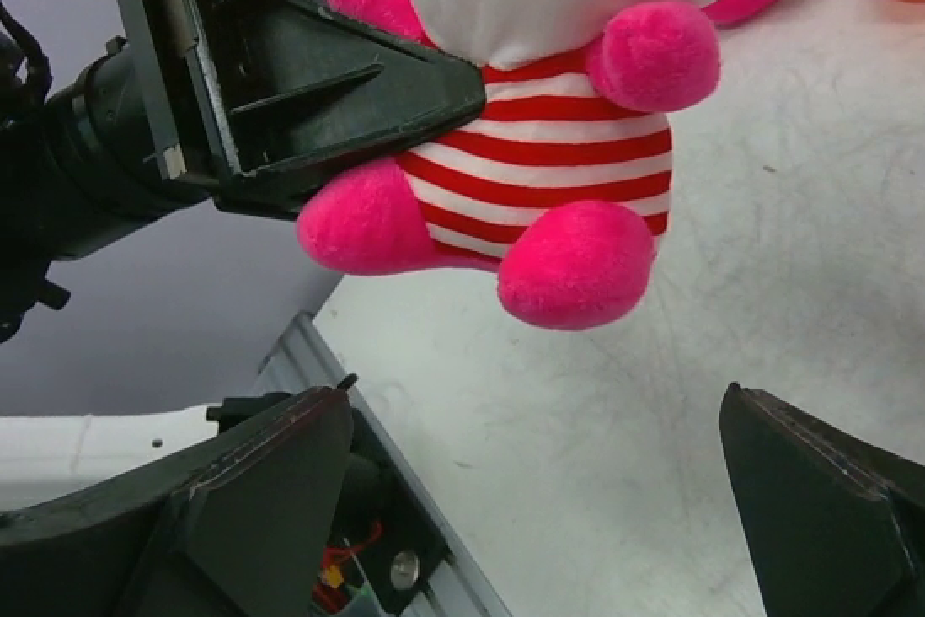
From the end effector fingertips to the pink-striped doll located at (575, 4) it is 9.2 centimeters.
